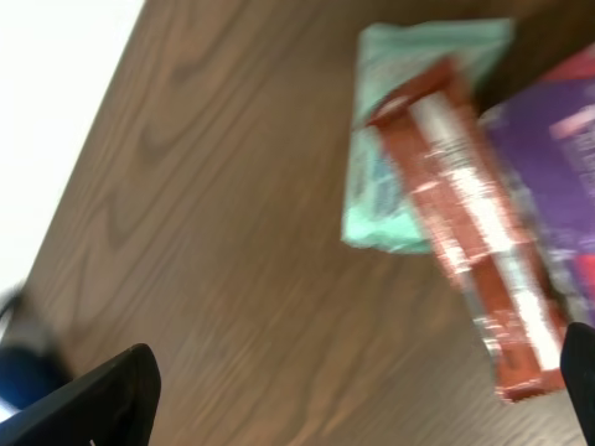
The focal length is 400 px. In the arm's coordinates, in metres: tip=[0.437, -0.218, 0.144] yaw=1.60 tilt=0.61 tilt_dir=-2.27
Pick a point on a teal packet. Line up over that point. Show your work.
Teal packet: at (398, 50)
Where the gripper would land: (454, 287)
Offset right in the image ≈ -0.033 m
Offset up in the image ≈ 0.121 m
Image right, in the arm's axes = (cos(yaw), sin(yaw)) = (cos(1.60), sin(1.60)) = (-0.029, 1.000)
Image up, in the arm's axes = (-sin(yaw), cos(yaw)) = (-1.000, -0.029)
Move = offset right × image right + offset up × image up = -0.033 × (-0.029, 1.000) + 0.121 × (-1.000, -0.029) = (-0.120, -0.037) m
Target = tip + move = (0.437, -0.218) + (-0.120, -0.037) = (0.317, -0.255) m
Length of the move = √((-0.120)² + (-0.037)²) = 0.126 m
Lined up before moving (within 0.02 m)? 0.126 ≥ 0.02, so no
